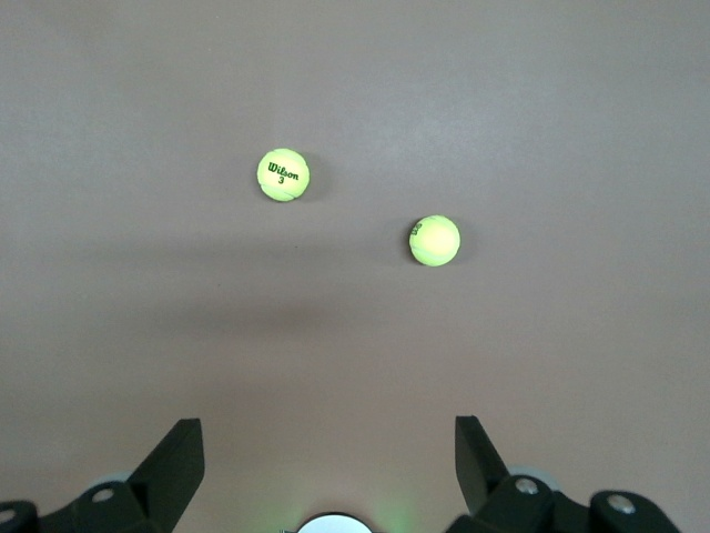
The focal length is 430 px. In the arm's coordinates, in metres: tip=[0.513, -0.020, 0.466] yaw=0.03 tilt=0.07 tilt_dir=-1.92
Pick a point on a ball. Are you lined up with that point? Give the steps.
Ball: pixel (435, 239)
Going straight down, the gripper lands at: (355, 249)
Gap right in the image ≈ 0.107 m
Gap up in the image ≈ 0.021 m
Image right, in the arm's axes = (cos(yaw), sin(yaw)) = (cos(0.03), sin(0.03)) = (1.000, 0.030)
Image up, in the arm's axes = (-sin(yaw), cos(yaw)) = (-0.030, 1.000)
Move = gap right × image right + gap up × image up = 0.107 × (1.000, 0.030) + 0.021 × (-0.030, 1.000) = (0.106, 0.024) m
Goal = tip + move = (0.513, -0.020) + (0.106, 0.024) = (0.619, 0.004) m
Length of the move = √(0.106² + 0.024²) = 0.109 m
Lined up (within 0.02 m)? 0.109 ≥ 0.02, so no
